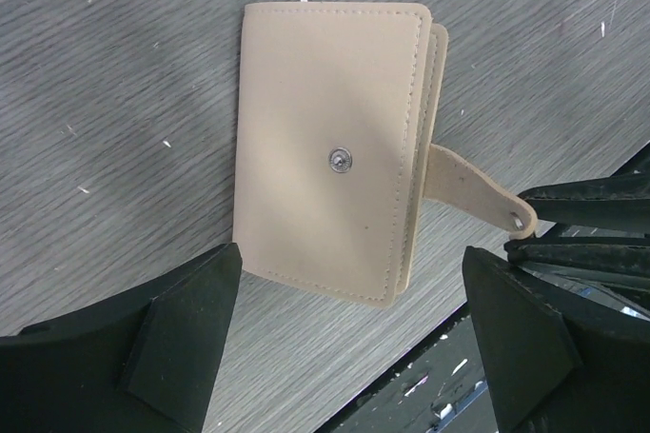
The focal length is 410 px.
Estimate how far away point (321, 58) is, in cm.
14.5
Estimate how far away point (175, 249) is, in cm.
17.5
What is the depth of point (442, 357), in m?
0.260
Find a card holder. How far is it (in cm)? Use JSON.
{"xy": [342, 166], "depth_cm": 14.8}
